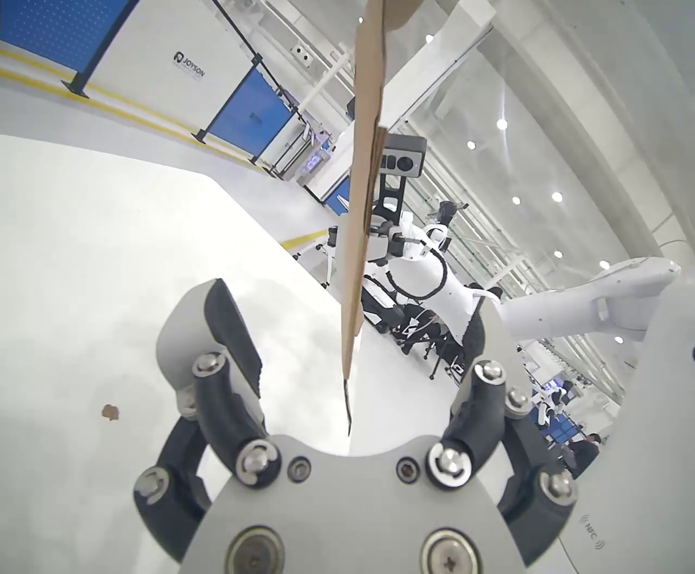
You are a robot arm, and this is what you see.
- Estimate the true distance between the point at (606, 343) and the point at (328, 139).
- 6.79 m
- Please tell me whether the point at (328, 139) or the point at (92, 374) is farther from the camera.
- The point at (328, 139)
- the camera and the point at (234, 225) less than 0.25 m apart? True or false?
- False
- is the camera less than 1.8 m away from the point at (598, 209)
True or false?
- False
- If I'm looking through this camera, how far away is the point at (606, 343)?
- 4.87 m
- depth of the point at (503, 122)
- 4.12 m
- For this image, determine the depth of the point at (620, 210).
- 3.82 m
